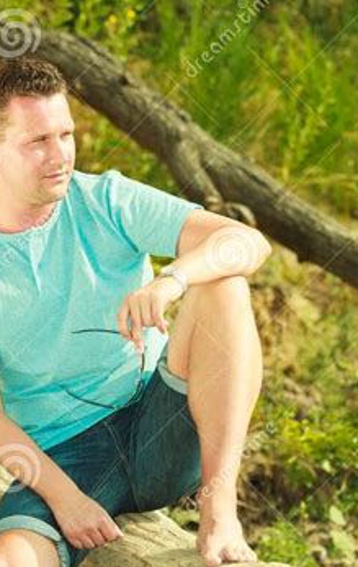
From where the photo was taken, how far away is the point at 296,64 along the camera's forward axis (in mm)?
9308

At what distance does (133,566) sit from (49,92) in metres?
1.19

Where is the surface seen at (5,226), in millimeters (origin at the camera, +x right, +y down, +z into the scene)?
(-445, -147, 4225)

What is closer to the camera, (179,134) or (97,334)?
(97,334)

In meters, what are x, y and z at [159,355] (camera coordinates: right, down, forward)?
(-0.05, 0.19, 4.36)

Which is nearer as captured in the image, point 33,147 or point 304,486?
point 33,147

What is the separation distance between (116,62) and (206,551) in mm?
4420

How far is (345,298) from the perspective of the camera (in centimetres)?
839

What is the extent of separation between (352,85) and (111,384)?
18.4 ft

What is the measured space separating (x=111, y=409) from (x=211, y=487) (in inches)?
17.4

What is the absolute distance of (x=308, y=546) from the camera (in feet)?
21.2

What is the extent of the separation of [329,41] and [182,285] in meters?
6.27

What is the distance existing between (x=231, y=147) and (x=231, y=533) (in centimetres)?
501

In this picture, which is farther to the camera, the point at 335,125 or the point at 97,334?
the point at 335,125

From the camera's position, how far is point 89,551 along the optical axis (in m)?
4.05

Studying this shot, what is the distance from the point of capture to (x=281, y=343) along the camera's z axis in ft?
24.9

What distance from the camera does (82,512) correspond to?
3.98 meters

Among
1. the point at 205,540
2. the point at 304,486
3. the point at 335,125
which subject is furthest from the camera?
the point at 335,125

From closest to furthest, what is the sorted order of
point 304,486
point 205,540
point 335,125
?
point 205,540
point 304,486
point 335,125

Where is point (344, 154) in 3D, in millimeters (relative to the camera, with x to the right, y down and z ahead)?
(902, -705, 9084)

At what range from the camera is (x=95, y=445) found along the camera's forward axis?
4224 mm

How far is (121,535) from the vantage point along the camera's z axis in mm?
4066

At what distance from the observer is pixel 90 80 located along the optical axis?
7.88m
